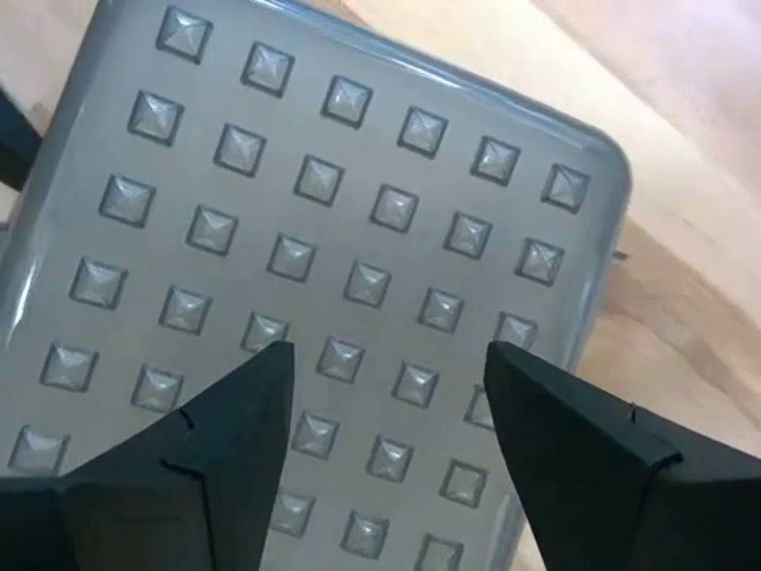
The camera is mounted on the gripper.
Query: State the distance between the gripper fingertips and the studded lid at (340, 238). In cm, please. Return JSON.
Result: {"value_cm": 3.4}
